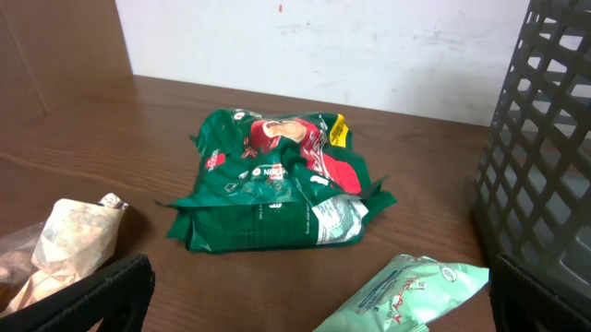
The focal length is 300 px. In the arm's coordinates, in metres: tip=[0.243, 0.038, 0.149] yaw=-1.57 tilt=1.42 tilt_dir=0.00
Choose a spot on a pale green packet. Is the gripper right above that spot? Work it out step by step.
Pale green packet: pixel (419, 287)
Spot straight below the gripper: below the picture
Error right in the picture ≈ 0.094 m
Error up in the picture ≈ 0.069 m
Picture right, in the arm's axes = (cos(yaw), sin(yaw)) = (cos(-1.57), sin(-1.57)) = (0.001, -1.000)
Picture up, in the arm's axes = (-sin(yaw), cos(yaw)) = (1.000, 0.001)
Move = error right × picture right + error up × picture up = 0.094 × (0.001, -1.000) + 0.069 × (1.000, 0.001) = (0.069, -0.094) m
Goal = tip + move = (0.243, 0.038) + (0.069, -0.094) = (0.312, -0.056) m
Length of the move = √(0.069² + (-0.094)²) = 0.117 m
Lined up (within 0.02 m)? 0.117 ≥ 0.02, so no
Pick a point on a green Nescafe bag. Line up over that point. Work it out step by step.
Green Nescafe bag: pixel (286, 194)
Spot straight below the gripper: below the picture
Error right in the picture ≈ -0.005 m
Error up in the picture ≈ 0.154 m
Picture right, in the arm's axes = (cos(yaw), sin(yaw)) = (cos(-1.57), sin(-1.57)) = (0.001, -1.000)
Picture up, in the arm's axes = (-sin(yaw), cos(yaw)) = (1.000, 0.001)
Move = error right × picture right + error up × picture up = -0.005 × (0.001, -1.000) + 0.154 × (1.000, 0.001) = (0.154, 0.005) m
Goal = tip + move = (0.243, 0.038) + (0.154, 0.005) = (0.397, 0.043) m
Length of the move = √(0.154² + 0.005²) = 0.154 m
Lined up already (within 0.02 m)? 0.154 ≥ 0.02, so no
